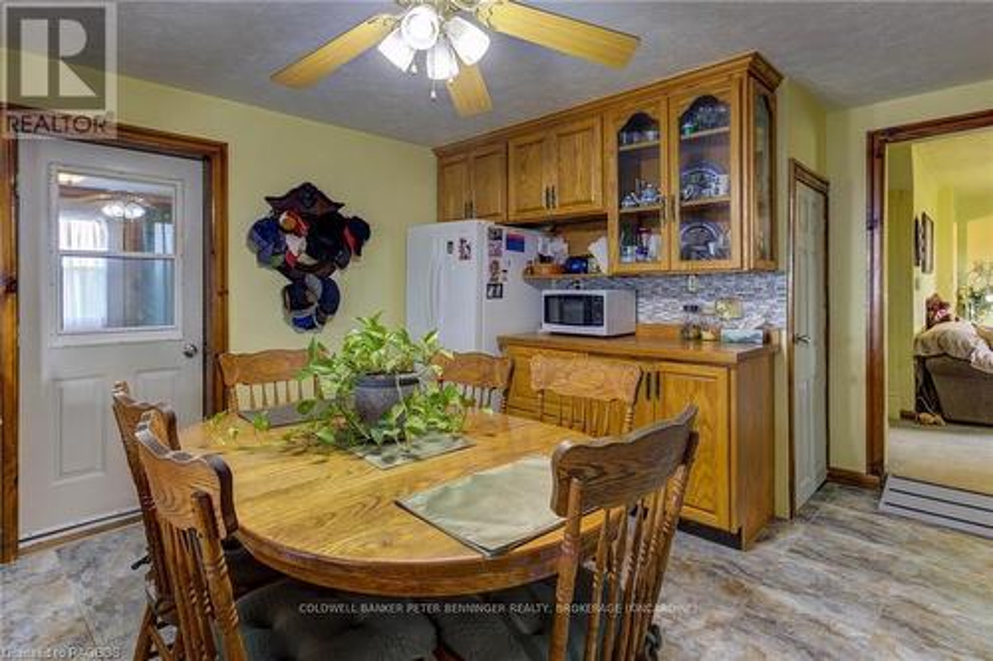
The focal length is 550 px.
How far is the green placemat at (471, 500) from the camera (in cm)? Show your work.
Edges: (403, 508), (551, 458)
True size ≈ 32.9 cm
Apparent size = sqrt((551 - 403)^2 + (508 - 458)^2) = 156 px
Distance = focal length * true size / apparent size = 550 * 32.9 / 156 = 116.0 cm
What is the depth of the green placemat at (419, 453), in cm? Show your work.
Edges: (361, 459), (468, 439)
True size ≈ 30.9 cm
Apparent size = sqrt((468 - 361)^2 + (459 - 439)^2) = 109 px
Distance = focal length * true size / apparent size = 550 * 30.9 / 109 = 155.9 cm
